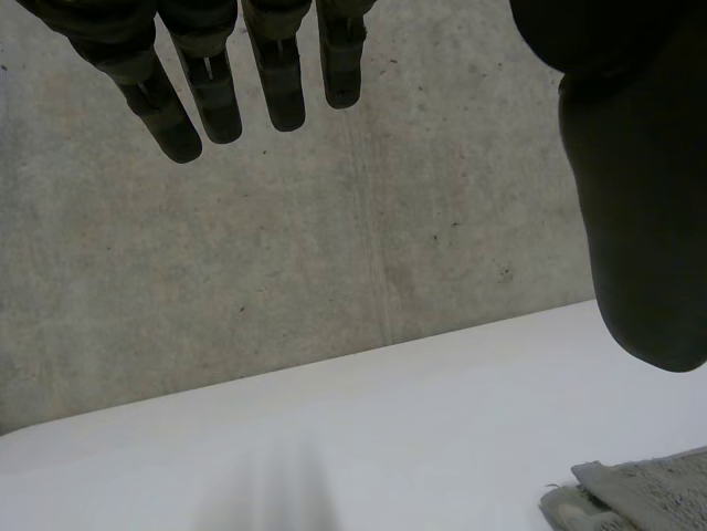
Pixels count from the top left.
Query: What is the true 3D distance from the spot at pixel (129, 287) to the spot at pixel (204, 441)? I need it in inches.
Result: Roughly 10.8 inches.
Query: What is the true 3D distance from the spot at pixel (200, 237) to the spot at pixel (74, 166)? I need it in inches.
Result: Roughly 7.3 inches.
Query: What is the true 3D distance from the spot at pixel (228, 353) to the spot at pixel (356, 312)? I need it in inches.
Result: Roughly 7.8 inches.
